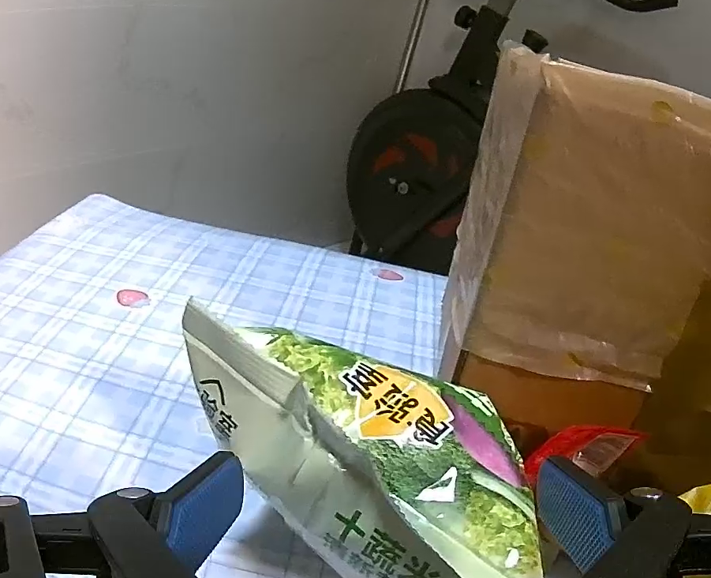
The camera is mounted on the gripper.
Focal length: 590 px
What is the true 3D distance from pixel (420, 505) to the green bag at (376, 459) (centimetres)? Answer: 1.9
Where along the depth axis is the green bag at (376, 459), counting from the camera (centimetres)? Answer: 16.9
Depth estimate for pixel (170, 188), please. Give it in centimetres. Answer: 118.5
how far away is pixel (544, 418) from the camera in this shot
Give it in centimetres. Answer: 26.7
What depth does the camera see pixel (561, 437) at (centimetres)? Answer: 26.0
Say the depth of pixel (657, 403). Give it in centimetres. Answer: 25.1
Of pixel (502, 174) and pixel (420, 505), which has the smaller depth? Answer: pixel (420, 505)
